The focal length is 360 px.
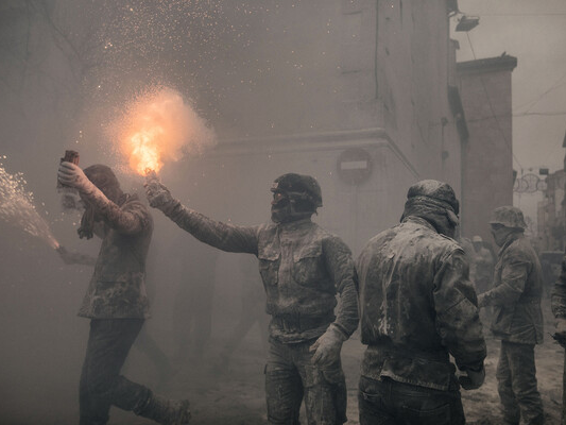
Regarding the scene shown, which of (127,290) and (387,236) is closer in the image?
(387,236)

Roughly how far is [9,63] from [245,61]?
16.6ft

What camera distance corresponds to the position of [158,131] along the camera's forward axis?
202 inches

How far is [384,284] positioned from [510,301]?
9.46 feet

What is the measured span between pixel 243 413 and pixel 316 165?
573cm

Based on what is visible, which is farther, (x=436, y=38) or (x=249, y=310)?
(x=436, y=38)

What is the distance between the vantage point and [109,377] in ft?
11.2

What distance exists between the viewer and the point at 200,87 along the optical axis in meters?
9.43

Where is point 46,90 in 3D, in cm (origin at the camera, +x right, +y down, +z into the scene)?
(-530, -273, 830)

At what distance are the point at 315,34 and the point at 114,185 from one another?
6976mm

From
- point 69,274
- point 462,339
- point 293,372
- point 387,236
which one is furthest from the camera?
point 69,274

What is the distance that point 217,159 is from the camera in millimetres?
9682

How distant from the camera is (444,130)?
60.3ft

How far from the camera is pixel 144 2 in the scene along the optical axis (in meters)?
8.36

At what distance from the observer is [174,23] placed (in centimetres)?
869

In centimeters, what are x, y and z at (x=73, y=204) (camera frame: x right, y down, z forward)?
(-239, -9, 421)

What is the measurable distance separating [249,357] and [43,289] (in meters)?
4.90

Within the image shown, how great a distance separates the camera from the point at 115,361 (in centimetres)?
350

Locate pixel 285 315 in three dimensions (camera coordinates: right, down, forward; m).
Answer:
(0.02, 0.87, 3.05)

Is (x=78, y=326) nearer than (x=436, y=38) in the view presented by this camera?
Yes

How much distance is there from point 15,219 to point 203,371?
5266 mm

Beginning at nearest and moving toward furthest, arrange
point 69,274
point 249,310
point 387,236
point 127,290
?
point 387,236, point 127,290, point 249,310, point 69,274

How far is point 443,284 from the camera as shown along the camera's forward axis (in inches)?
80.2
